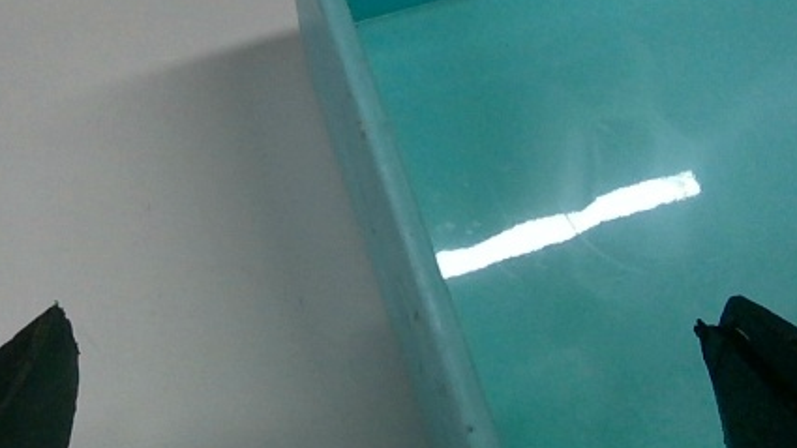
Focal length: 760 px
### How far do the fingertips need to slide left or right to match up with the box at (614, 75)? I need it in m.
0.072m to the right.

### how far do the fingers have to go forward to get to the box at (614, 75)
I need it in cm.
12.2cm.

